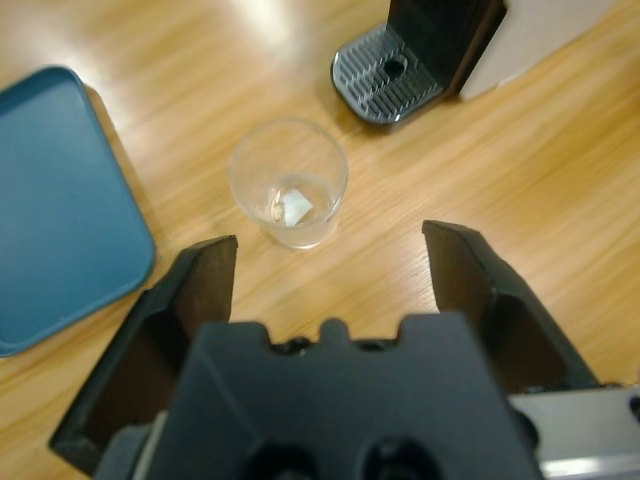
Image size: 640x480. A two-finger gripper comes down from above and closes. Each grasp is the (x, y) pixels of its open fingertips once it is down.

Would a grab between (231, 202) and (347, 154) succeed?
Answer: Yes

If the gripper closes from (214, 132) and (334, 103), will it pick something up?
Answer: No

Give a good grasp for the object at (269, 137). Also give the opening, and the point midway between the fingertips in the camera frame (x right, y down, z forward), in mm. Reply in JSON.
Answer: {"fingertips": [[231, 202], [354, 169]], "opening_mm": 90, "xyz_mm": [-23, -52, 210]}

